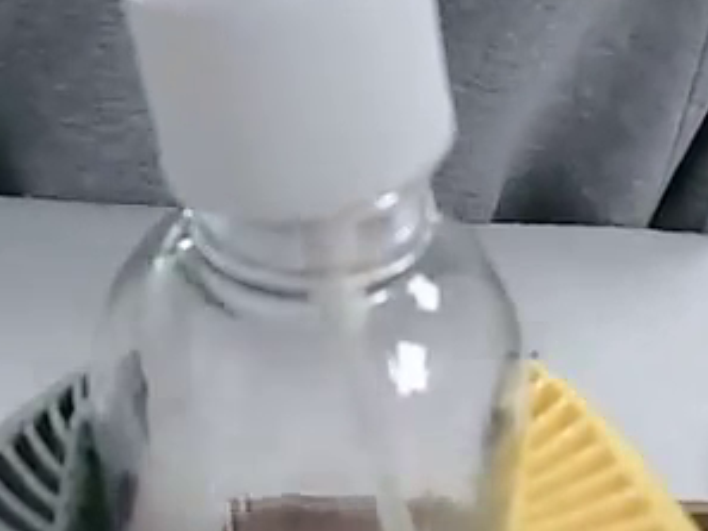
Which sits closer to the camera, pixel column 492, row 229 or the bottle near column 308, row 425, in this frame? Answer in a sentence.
The bottle near column 308, row 425 sits closer.
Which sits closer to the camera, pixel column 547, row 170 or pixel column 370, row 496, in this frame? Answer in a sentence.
Pixel column 370, row 496 sits closer.
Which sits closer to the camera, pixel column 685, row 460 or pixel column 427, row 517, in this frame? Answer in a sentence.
Pixel column 427, row 517 sits closer.
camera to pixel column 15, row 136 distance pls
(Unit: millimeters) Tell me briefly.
Approximately 371 millimetres.
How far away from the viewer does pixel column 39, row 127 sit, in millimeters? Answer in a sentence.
I'd say 367 millimetres.
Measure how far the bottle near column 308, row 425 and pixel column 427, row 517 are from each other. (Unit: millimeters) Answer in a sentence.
The distance is about 15 millimetres.
